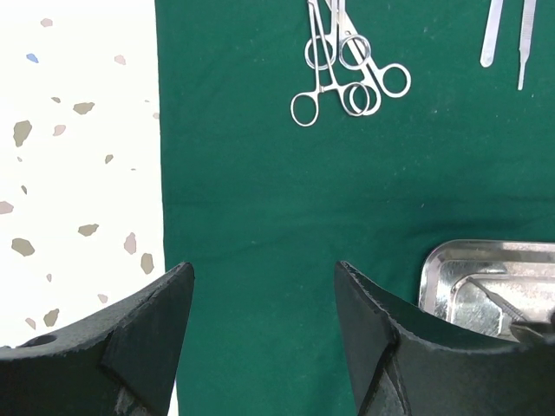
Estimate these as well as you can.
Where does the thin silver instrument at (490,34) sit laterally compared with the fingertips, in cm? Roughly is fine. Just about 19 cm to the right.
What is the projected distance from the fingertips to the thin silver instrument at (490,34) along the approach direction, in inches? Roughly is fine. 9 in along the approach axis.
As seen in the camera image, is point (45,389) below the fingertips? Yes.
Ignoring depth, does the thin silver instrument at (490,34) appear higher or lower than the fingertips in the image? The thin silver instrument at (490,34) is higher in the image.
